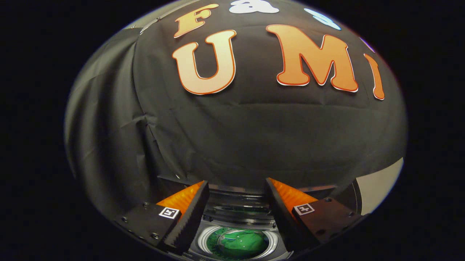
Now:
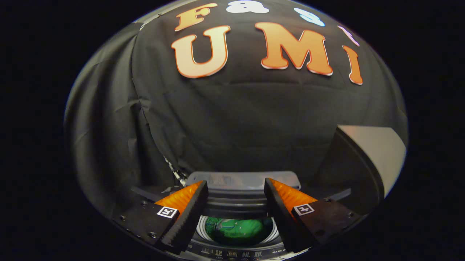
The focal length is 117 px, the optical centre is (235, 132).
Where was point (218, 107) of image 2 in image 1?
[228, 128]
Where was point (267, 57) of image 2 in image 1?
[284, 71]
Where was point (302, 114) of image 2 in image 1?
[320, 138]
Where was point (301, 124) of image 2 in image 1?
[318, 148]
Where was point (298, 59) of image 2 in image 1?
[321, 73]
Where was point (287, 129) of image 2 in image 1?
[302, 154]
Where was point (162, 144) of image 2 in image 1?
[171, 160]
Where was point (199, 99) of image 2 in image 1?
[207, 119]
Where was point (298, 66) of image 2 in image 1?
[320, 82]
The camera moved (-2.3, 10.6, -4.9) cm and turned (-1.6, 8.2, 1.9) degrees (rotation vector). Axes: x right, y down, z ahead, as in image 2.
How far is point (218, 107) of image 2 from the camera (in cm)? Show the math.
In image 1: (228, 128)
Lens distortion: too large to triangulate
Depth by eye: about 52.5 cm
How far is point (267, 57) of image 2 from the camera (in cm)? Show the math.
In image 1: (284, 71)
Lens distortion: too large to triangulate
Depth by eye: about 36.6 cm
